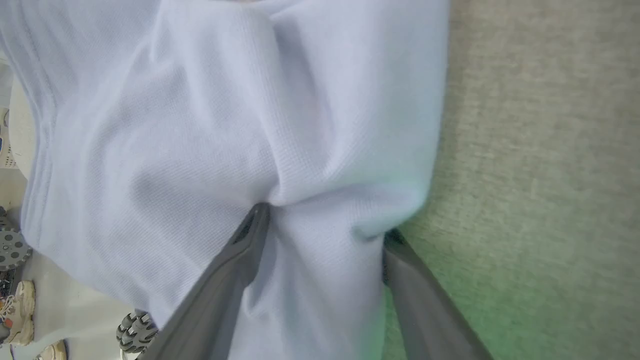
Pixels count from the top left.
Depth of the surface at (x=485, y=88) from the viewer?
7.6 centimeters

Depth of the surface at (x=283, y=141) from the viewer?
7.5 centimeters

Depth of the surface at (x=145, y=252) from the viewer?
11.0 centimeters

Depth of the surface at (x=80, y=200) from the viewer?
12.1 centimeters

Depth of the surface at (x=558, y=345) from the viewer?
7.2 centimeters

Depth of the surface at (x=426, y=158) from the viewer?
7.7 centimeters

